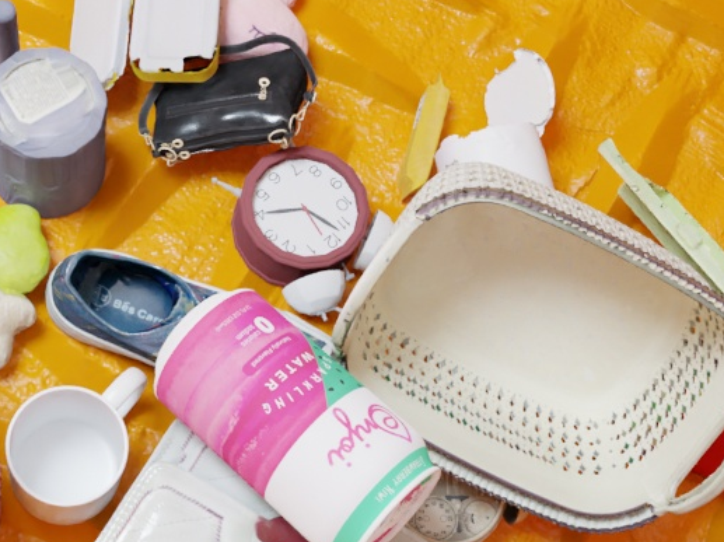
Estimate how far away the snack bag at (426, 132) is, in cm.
94.4
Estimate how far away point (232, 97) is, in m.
0.865
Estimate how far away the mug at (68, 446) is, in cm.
82.0
